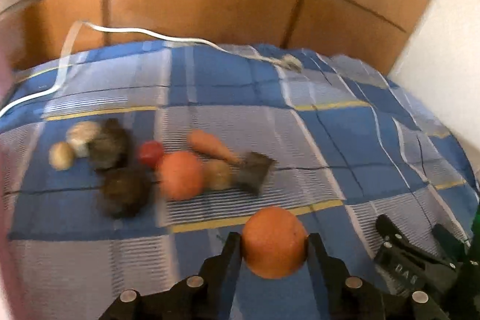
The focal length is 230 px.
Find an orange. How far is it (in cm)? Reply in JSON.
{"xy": [274, 246], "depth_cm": 10.4}
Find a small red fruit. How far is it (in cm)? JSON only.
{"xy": [150, 152], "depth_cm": 17.7}
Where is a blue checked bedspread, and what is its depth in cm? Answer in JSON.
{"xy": [348, 128], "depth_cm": 31.3}
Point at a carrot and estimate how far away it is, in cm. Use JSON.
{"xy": [213, 147], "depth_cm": 20.6}
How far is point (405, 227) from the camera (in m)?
0.230
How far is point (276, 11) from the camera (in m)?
0.375
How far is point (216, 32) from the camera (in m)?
0.375
